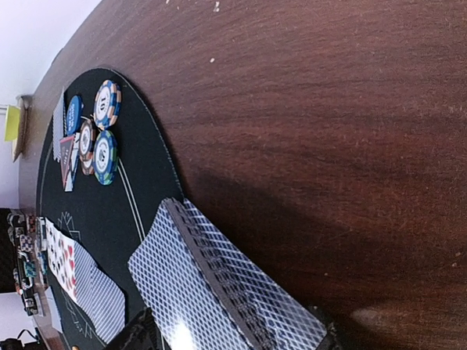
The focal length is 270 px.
Figure out the three-component gripper-frame offset to the blue disc at 73,117. Reply in plain English.
You'd move 0.174 m left, 0.049 m up and 0.200 m forward.
